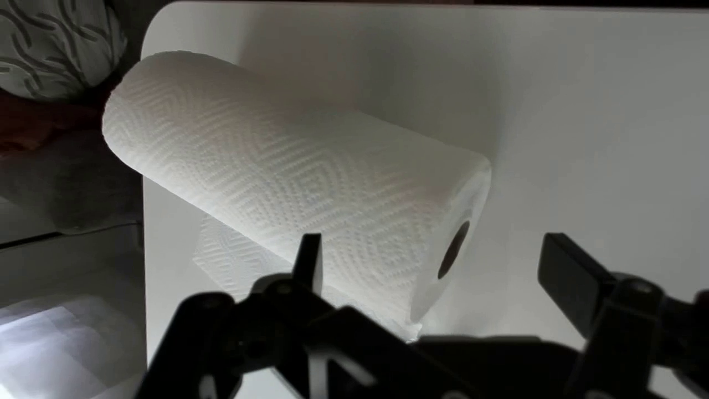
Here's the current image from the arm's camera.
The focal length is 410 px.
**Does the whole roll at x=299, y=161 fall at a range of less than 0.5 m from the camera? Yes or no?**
yes

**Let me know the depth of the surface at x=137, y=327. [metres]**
1.215 m

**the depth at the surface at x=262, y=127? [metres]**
0.273 m

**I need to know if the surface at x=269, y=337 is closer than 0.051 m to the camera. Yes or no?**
no

